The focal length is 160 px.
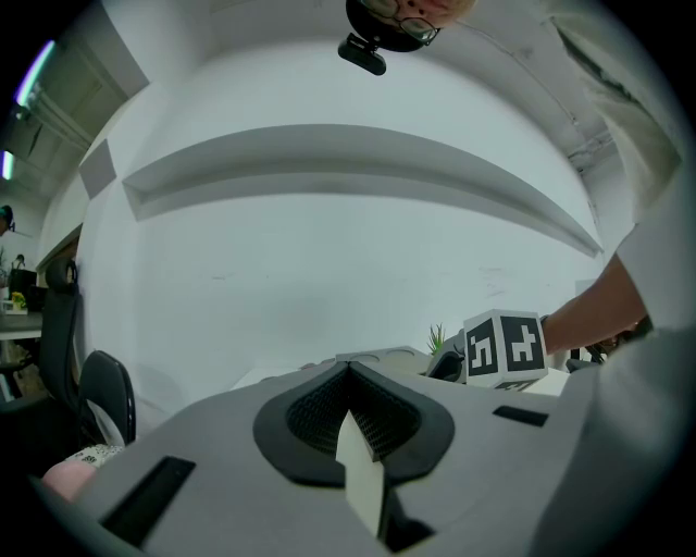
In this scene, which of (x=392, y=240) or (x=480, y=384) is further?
(x=392, y=240)

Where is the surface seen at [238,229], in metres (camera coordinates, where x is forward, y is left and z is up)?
(0.486, 0.368, 0.171)

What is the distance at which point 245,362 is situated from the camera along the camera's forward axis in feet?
1.480

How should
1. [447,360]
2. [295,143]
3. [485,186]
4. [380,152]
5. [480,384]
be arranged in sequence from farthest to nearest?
[485,186]
[380,152]
[295,143]
[447,360]
[480,384]

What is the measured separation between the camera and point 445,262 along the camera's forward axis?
0.551 metres

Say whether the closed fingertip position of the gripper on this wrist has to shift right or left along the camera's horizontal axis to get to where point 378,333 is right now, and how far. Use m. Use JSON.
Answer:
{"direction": "right", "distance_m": 0.094}

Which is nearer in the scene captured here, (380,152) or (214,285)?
(214,285)

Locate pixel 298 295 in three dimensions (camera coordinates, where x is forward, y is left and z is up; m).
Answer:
(0.489, 0.148, -0.050)

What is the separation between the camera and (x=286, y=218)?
506mm

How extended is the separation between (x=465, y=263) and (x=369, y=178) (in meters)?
0.496

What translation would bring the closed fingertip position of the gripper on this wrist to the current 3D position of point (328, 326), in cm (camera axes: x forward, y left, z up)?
(38.0, 6.3, -9.3)

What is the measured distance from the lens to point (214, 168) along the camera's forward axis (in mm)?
483

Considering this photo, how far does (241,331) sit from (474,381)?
0.577 m

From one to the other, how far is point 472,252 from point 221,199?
100.2 cm

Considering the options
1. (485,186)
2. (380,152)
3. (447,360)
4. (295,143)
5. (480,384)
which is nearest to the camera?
(480,384)

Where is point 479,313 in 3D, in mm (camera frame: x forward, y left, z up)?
(554, -537, -141)

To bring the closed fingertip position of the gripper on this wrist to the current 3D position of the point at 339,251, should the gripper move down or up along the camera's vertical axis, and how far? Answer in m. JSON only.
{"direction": "up", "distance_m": 0.140}

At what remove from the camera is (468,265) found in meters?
0.563

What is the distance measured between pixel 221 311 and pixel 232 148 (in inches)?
22.48

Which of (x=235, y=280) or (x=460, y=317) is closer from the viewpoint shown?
(x=235, y=280)

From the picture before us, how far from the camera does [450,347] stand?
22.3 cm

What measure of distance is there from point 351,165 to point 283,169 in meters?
0.256

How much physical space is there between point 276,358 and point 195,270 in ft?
1.386

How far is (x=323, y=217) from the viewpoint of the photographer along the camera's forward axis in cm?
51.8

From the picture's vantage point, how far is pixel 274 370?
1.421 feet

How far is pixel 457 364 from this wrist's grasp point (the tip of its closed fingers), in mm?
213

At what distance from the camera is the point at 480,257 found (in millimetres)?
575
